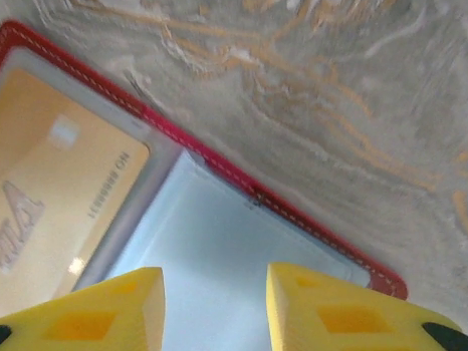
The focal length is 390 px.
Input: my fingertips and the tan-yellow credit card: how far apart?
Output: I'd put it at 0.071m.
